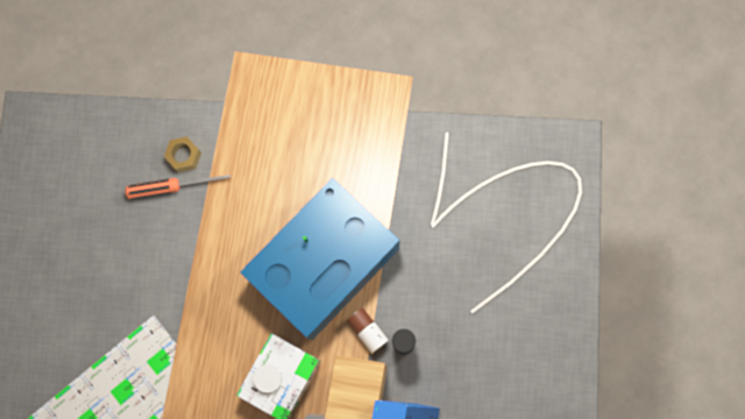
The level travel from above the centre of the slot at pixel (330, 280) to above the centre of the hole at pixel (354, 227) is 68 millimeters.
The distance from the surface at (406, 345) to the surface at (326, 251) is 142 millimeters.
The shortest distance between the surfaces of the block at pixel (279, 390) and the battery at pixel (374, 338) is 54 millimeters.
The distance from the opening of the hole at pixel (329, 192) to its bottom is 12 millimeters.
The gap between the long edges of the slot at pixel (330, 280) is 26 millimeters.
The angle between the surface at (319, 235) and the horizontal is 0 deg.
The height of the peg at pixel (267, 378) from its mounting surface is 7 millimeters.
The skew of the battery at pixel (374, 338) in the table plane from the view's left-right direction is 52 deg.
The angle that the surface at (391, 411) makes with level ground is 11 deg.
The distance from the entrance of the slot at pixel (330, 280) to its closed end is 8 millimeters.
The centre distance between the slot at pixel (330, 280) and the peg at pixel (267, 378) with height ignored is 134 millimeters.
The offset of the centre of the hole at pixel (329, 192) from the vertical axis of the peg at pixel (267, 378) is 228 millimeters.
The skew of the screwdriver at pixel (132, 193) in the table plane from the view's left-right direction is 9 deg.
